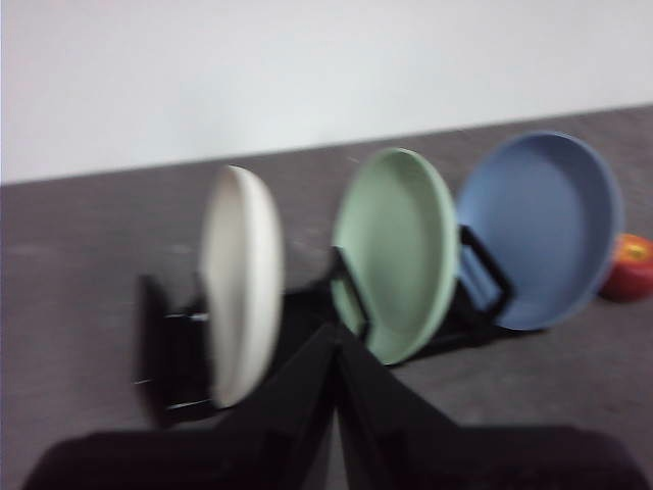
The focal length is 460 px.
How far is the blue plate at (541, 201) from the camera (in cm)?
46.5
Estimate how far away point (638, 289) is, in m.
0.508
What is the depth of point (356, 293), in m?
0.442
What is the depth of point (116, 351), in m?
0.473
